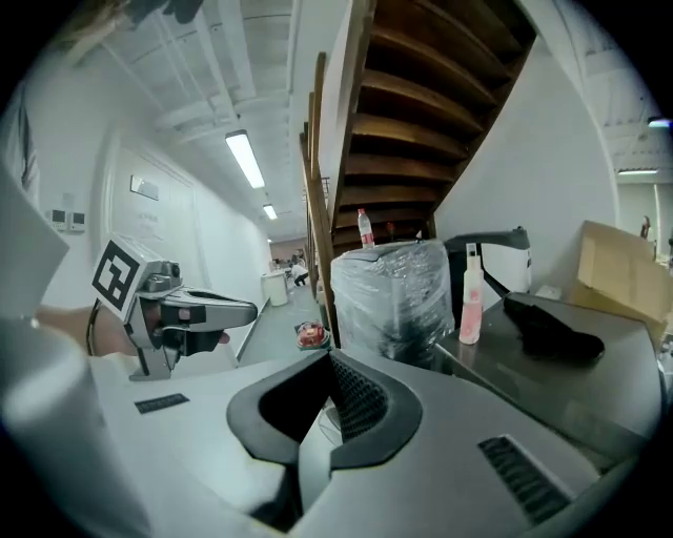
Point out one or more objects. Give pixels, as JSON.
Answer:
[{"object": "dark cloth", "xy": [552, 327]}]

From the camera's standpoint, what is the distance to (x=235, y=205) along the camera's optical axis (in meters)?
2.410

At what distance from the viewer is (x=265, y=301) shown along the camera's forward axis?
136.26 inches

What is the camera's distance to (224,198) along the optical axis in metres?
1.995

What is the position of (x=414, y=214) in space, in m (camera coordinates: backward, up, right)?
(-1.637, 0.639, 0.914)

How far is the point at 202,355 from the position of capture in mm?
1038

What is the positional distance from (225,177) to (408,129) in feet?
8.219

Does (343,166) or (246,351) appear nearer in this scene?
(343,166)

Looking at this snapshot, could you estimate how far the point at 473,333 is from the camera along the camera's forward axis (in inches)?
11.89

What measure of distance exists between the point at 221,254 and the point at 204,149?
51.61 inches

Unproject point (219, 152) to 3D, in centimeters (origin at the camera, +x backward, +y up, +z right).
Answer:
(-141.8, 144.3, -139.9)

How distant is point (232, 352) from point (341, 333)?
1357 mm

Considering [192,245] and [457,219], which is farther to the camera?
[457,219]

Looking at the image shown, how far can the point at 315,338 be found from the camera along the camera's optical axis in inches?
51.70

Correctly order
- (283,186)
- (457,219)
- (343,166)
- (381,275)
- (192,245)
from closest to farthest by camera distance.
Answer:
(381,275) < (343,166) < (192,245) < (457,219) < (283,186)

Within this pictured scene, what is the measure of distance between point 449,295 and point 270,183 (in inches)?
120.60

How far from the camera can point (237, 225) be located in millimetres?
2455

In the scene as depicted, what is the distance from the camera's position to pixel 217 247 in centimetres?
169.1
